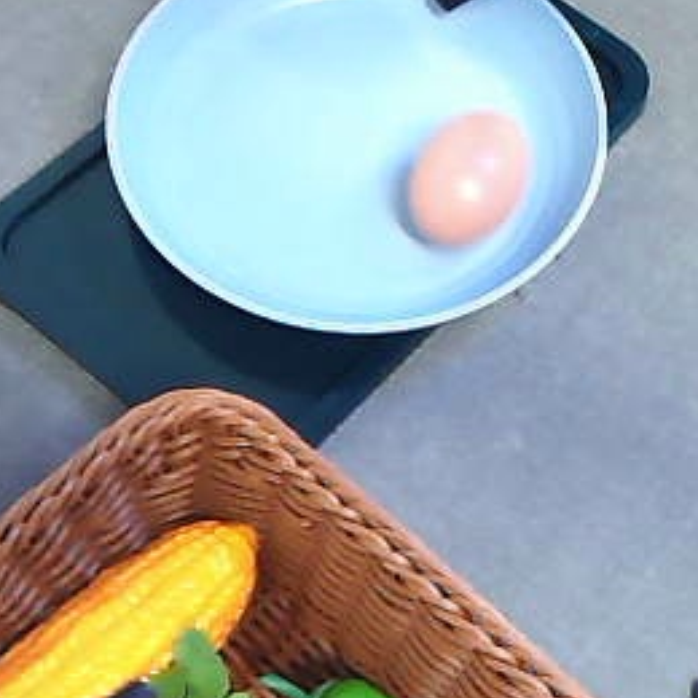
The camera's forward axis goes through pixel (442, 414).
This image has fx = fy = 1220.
**If the camera's axes are x right, y down, z forward, what are the coordinates of the pinkish-brown egg relative to the camera, in centimeters?**
[1.1, -9.6, 48.2]

